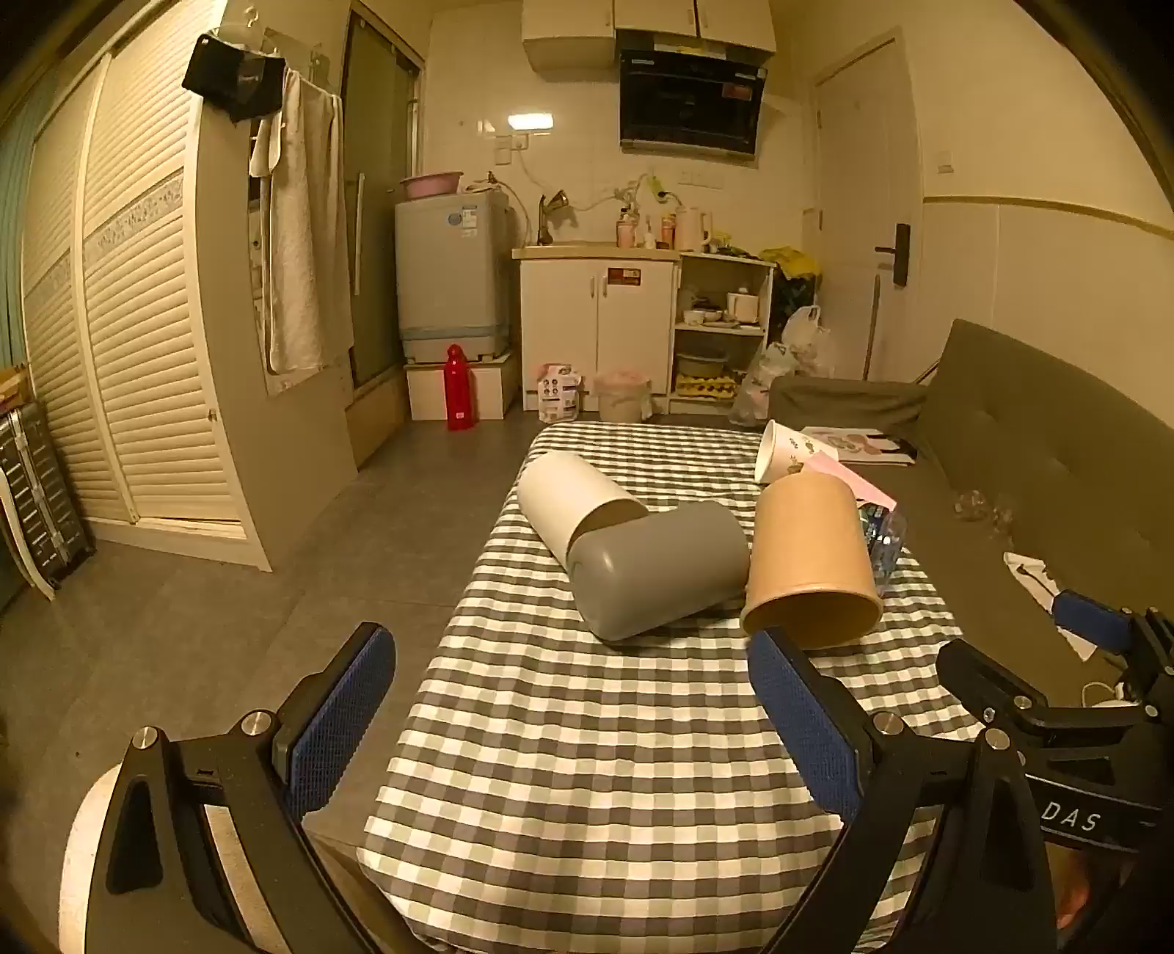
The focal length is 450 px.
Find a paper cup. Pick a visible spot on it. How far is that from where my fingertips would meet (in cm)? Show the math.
Where the fingertips would meet: at (568, 620), depth ≈ 13.1 cm
Paper cup: at (564, 498), depth ≈ 31.5 cm
Ahead = object depth - fingertip depth = 31.5 - 13.1 = 18.4 cm
Right of the fingertips ≈ -0.3 cm
Down from the fingertips ≈ -3.8 cm
Straight-line distance = √(ahead² + right² + down²) = √(18.4² + (-0.3)² + (-3.8)²) = 18.8 cm
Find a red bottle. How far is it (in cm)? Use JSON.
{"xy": [458, 379], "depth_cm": 190.7}
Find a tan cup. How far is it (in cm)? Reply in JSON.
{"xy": [813, 588], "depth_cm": 20.9}
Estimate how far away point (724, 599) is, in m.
0.284
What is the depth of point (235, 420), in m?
0.914
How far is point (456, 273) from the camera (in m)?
1.766
